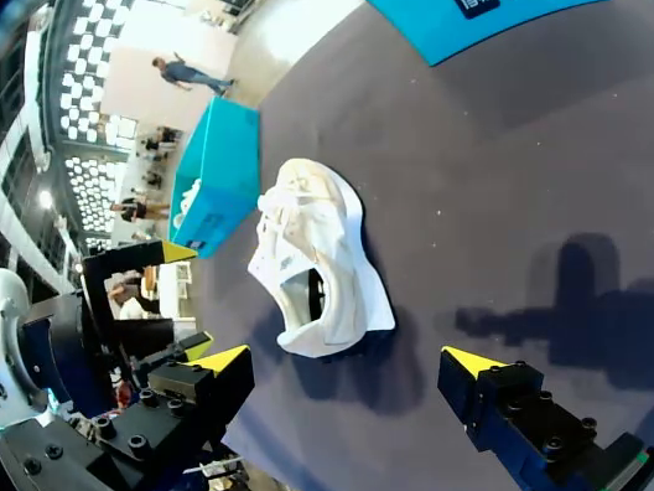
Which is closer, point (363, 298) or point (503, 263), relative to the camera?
point (503, 263)

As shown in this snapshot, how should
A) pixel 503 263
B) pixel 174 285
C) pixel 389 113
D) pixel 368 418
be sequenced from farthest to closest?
pixel 174 285 → pixel 389 113 → pixel 368 418 → pixel 503 263

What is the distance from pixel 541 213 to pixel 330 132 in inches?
13.10

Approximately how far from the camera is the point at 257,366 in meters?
0.497

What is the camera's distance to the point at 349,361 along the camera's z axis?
0.320 metres

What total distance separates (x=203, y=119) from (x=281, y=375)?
0.665 metres

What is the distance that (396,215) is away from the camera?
293 millimetres

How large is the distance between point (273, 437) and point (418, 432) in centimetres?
36.7

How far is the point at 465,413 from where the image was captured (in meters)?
0.070

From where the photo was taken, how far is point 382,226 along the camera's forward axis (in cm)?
30.8

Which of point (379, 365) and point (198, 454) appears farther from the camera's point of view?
point (379, 365)

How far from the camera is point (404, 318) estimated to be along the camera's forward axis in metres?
0.271

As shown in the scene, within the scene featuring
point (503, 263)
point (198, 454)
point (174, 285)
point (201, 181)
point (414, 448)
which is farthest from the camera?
point (174, 285)

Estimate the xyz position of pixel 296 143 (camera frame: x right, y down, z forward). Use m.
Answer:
(-0.060, -0.195, 0.469)

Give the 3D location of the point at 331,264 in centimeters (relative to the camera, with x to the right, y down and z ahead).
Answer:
(0.4, 1.9, 25.8)

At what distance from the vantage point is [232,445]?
0.626 meters

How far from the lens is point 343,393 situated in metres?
0.321

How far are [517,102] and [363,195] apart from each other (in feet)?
0.741

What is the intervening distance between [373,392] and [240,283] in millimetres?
396

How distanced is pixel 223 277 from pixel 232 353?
0.611m

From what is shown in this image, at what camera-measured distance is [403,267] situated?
0.920ft

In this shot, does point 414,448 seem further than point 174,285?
No

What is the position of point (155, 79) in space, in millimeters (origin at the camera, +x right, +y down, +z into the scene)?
(-3720, -3528, 3804)
